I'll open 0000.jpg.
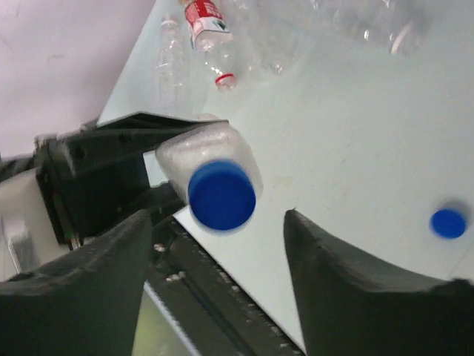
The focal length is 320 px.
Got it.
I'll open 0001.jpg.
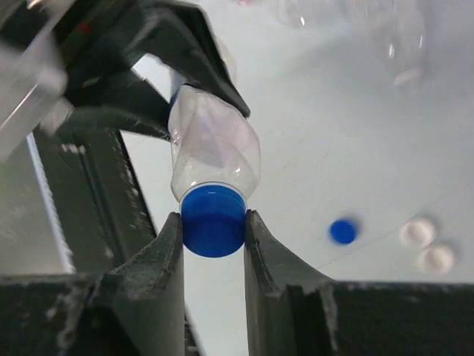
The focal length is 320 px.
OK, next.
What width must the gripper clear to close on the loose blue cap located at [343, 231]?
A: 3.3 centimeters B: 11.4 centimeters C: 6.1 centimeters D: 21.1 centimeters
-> A
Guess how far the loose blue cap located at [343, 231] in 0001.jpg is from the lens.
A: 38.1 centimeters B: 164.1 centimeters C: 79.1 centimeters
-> A
